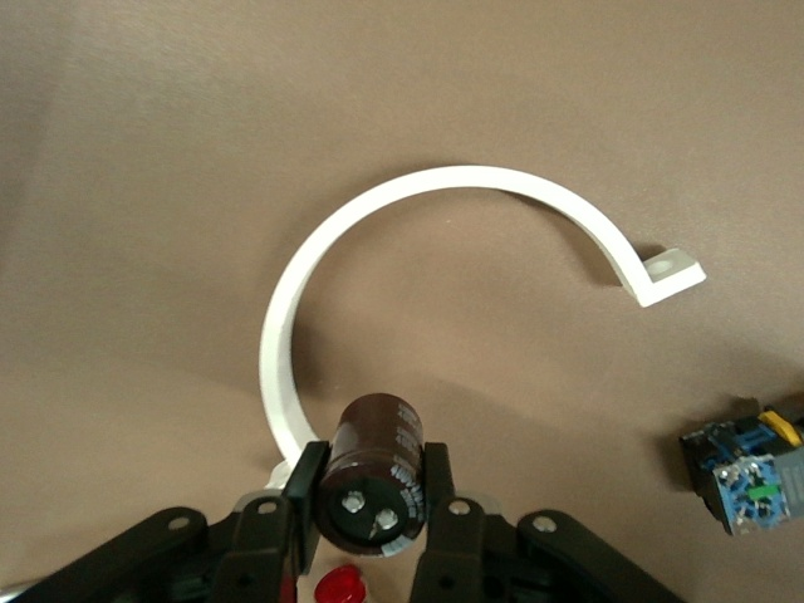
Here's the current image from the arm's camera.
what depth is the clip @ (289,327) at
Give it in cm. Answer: 19.2
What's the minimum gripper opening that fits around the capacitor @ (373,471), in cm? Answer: 2.7
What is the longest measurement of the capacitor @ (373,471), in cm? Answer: 5.0
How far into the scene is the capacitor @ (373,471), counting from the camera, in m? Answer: 0.124
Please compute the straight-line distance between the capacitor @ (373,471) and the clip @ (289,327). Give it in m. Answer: 0.085
